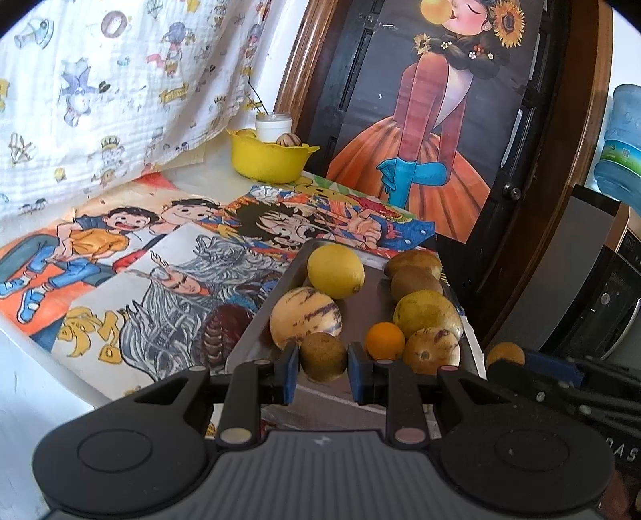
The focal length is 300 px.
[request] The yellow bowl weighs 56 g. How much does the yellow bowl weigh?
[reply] 56 g
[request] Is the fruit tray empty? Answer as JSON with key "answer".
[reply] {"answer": "no"}
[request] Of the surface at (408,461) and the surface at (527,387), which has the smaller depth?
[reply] The surface at (408,461) is nearer the lens.
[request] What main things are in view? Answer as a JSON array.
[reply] ["tray", "assorted fruit", "yellow bowl", "white cup", "comic-style printed cover", "picture of a woman", "patterned white cloth", "blue water bottle", "black gripper"]
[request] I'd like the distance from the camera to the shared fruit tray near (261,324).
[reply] 222 millimetres or so.
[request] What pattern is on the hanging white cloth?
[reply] small cartoon figures
